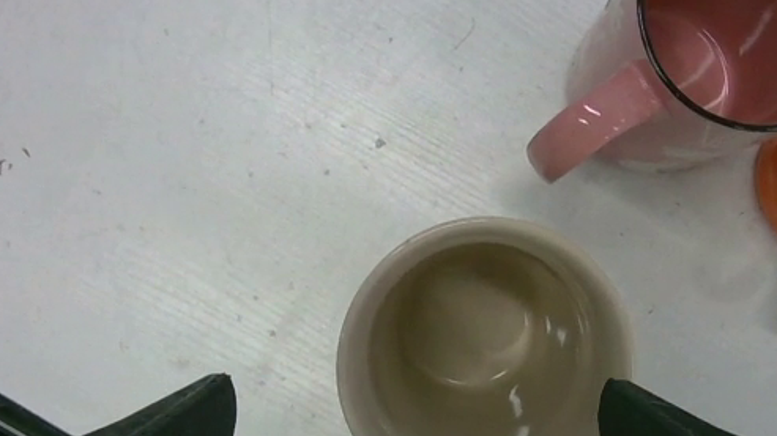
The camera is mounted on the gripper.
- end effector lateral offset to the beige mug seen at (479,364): right by 2.9 centimeters
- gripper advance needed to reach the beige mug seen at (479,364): 10.6 centimeters
